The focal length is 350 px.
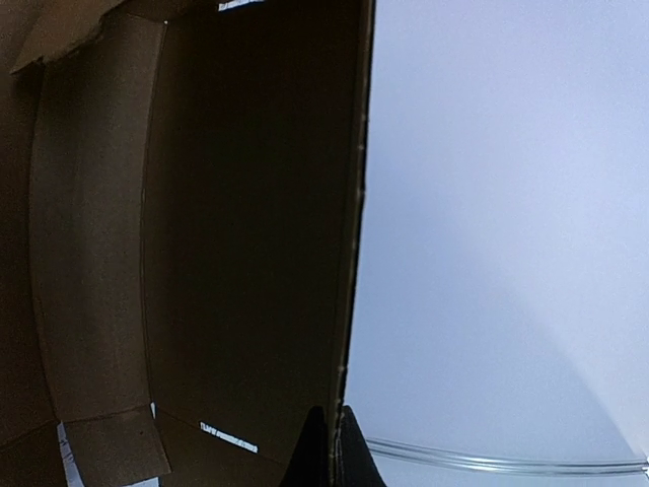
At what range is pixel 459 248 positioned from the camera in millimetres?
610

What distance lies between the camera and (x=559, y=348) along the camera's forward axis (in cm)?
58.0

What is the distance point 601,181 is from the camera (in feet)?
1.638

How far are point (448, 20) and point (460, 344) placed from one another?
2.072 feet

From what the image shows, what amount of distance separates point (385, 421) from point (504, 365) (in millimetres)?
301

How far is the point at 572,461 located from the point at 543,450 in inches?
4.40

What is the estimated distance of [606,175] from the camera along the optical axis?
49.3 centimetres

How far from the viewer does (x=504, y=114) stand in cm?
53.7

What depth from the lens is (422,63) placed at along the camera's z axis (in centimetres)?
56.2

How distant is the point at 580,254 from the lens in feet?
1.765

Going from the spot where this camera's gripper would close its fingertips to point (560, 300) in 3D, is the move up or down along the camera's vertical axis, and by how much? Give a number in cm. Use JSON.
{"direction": "down", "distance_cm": 6.3}

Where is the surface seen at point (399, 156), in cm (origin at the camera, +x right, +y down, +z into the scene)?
(13.3, -15.5, 61.1)

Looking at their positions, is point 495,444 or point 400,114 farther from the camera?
point 495,444

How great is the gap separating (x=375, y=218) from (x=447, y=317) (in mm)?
240

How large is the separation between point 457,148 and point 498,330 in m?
0.361

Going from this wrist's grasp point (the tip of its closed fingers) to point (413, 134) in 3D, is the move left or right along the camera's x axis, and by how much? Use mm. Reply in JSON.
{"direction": "right", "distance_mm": 157}

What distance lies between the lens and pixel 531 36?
485 mm

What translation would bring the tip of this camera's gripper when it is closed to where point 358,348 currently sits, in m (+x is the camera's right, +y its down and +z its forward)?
(0.067, 0.174, 0.618)

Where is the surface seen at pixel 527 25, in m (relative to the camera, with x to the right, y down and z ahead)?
(0.377, -0.403, 0.483)

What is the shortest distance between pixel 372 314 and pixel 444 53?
52.6 cm

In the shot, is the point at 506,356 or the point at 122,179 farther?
the point at 506,356

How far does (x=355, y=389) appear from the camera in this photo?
2.405 ft

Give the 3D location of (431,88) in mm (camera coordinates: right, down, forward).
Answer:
(191, -277, 568)

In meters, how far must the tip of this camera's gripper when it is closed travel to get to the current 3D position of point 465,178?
0.575

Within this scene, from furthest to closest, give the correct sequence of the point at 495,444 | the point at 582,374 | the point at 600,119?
the point at 495,444
the point at 582,374
the point at 600,119

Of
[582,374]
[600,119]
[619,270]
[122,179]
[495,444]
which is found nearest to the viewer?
[122,179]

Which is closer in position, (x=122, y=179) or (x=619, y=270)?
(x=122, y=179)
